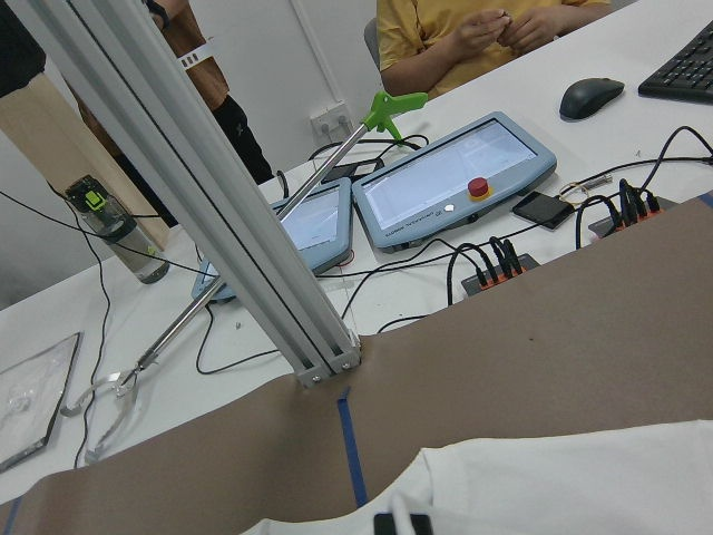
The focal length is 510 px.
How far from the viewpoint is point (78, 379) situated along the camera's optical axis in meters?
0.898

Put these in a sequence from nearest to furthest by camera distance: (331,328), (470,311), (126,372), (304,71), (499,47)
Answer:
(331,328)
(470,311)
(126,372)
(499,47)
(304,71)

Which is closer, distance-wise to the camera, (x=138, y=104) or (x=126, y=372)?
(x=138, y=104)

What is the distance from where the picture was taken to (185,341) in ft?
2.791

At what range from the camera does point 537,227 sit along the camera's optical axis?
716 mm

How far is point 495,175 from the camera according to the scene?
786mm

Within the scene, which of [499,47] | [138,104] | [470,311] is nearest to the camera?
[138,104]

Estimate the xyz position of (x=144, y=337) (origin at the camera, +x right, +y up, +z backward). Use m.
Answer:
(-0.378, -0.126, -0.912)

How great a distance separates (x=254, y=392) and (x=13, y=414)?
0.610 metres

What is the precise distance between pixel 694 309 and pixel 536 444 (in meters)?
0.175

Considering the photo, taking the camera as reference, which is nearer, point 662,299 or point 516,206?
point 662,299

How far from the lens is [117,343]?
932mm

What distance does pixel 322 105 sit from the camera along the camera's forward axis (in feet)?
7.581

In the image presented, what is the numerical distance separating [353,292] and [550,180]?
1.119 feet

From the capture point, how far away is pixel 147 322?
3.090ft

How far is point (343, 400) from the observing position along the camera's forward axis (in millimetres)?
497

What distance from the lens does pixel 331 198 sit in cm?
92.9

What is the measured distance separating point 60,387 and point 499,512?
0.812 metres

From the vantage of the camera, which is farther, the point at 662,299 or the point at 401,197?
the point at 401,197

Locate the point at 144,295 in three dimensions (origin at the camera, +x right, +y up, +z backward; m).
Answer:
(-0.421, -0.059, -1.015)

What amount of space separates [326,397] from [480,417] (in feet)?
0.505

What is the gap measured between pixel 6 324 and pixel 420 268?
3.246 feet

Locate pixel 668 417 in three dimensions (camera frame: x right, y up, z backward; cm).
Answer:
(22.5, -11.0, -37.1)
